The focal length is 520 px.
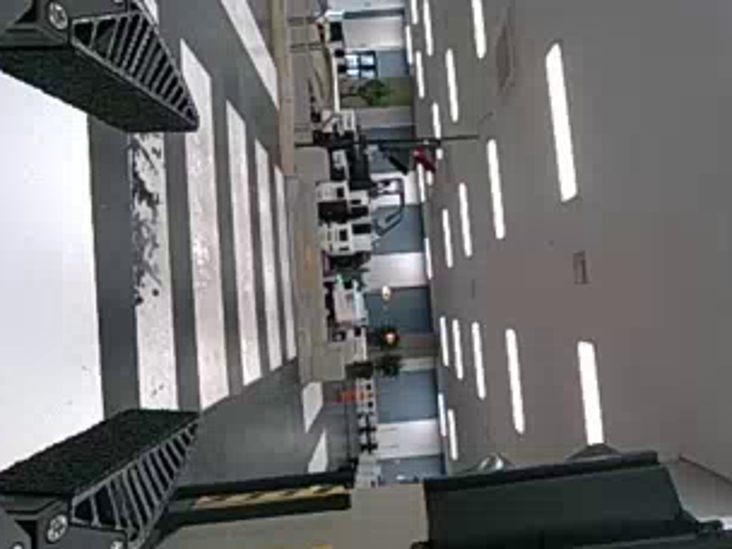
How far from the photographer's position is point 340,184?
365.51 inches

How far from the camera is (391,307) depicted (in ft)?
43.69

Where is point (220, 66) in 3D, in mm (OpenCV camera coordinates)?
(-1118, -1607, 4043)

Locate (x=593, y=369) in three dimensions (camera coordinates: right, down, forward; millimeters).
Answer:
(1780, 745, 4014)

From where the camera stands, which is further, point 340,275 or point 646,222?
point 340,275

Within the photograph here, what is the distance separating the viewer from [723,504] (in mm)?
2202

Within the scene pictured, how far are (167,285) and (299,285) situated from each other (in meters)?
4.17

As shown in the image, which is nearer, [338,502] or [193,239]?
[338,502]

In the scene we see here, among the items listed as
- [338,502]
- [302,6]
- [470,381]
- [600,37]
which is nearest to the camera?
[338,502]

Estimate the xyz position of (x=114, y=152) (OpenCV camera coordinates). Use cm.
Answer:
(-107.5, -52.2, 227.1)

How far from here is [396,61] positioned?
484.35 inches

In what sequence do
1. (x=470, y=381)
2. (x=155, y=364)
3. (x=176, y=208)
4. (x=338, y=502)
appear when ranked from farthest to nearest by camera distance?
(x=470, y=381)
(x=176, y=208)
(x=155, y=364)
(x=338, y=502)

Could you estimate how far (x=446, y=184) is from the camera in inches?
394.25

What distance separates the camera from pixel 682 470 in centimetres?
266.0

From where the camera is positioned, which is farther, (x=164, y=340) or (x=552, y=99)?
(x=552, y=99)

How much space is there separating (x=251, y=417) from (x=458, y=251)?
247.91 inches

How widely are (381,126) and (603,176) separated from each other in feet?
31.07

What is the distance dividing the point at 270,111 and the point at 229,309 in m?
3.03

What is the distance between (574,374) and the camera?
14.504ft

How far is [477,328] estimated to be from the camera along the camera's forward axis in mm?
8652

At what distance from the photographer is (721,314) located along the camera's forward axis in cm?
242.2

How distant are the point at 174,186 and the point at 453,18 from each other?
6.91 m

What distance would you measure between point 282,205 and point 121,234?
162.19 inches
